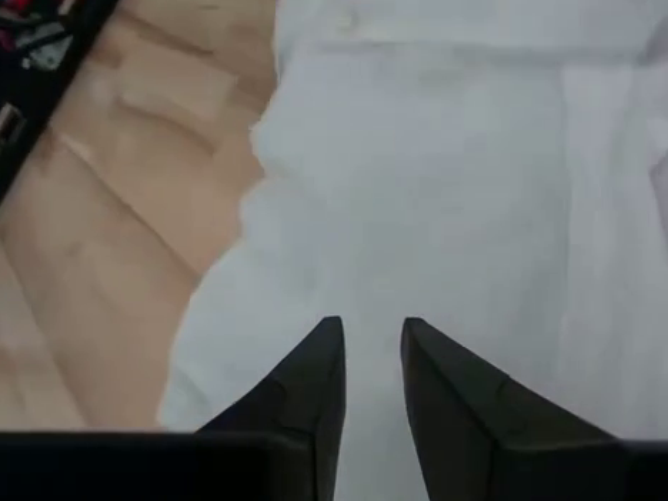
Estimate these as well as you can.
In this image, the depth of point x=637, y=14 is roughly 193 millimeters.
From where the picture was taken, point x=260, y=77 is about 337 millimeters away.
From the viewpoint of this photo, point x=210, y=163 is 338 millimeters away.
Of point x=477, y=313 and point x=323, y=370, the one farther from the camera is point x=477, y=313.
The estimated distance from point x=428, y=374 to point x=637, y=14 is 199 millimeters.
